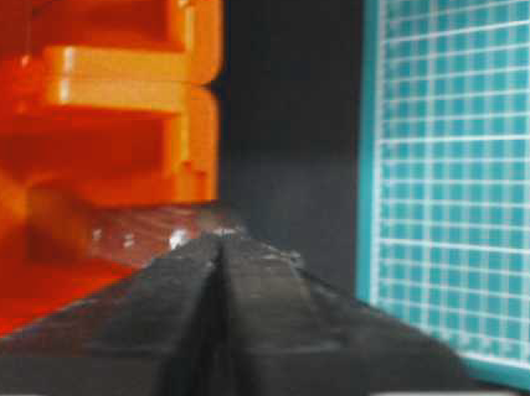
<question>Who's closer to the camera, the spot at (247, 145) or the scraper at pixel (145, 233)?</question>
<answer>The scraper at pixel (145, 233).</answer>
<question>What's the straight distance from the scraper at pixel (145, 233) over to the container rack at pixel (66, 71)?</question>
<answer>Approximately 6.0 cm.</answer>
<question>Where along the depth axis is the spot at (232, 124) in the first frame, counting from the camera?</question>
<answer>Approximately 47.8 cm.</answer>
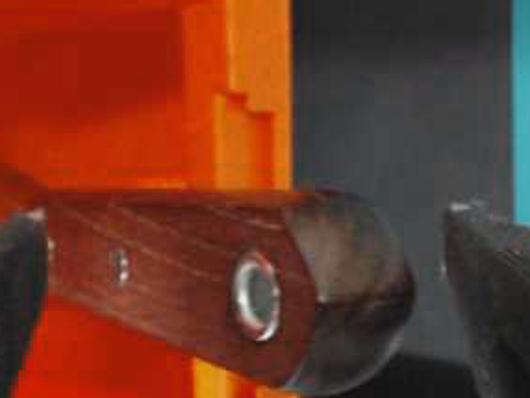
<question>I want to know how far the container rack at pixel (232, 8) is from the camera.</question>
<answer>Approximately 19.1 cm.</answer>
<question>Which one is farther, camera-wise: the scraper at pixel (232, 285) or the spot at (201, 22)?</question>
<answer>The spot at (201, 22).</answer>
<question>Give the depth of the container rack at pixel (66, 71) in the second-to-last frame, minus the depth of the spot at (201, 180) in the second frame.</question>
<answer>5.8 cm.</answer>
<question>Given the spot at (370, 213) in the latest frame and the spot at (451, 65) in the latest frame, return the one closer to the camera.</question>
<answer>The spot at (370, 213) in the latest frame.</answer>
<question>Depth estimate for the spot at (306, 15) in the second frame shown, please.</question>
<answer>Approximately 38.5 cm.</answer>
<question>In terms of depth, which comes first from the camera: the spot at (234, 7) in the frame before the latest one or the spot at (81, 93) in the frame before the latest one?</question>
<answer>The spot at (81, 93) in the frame before the latest one.</answer>
